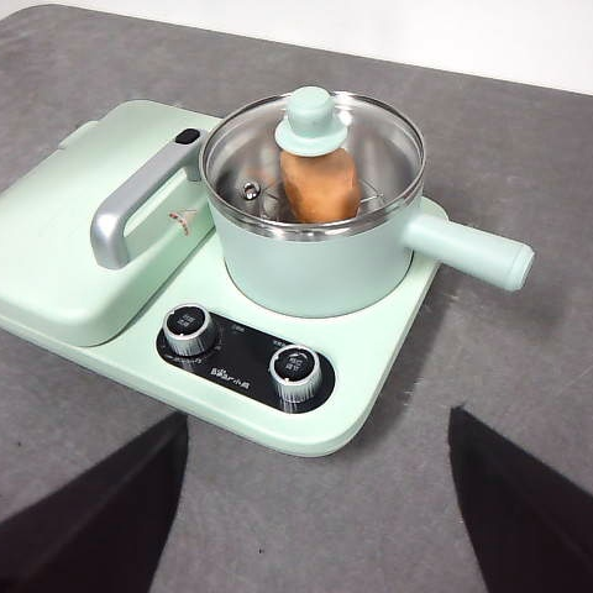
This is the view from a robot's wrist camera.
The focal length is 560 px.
What lateral offset do the fingertips have to make up to be aligned with the griddle cover at (46, 248)?
Left by 0.202 meters

Can you tell me the distance from the gripper's fingers to the small mint-green knob at (311, 113)?
~0.273 meters

Across and up/down, how far is the potato at (321, 185) from where the TCP is pointing?
Right by 0.004 meters / up by 0.003 meters

Please report the distance between the fingertips and the lid at (316, 150).
~0.270 meters

whats the distance to the small steamer at (316, 266) from the gripper fingers
~0.245 meters

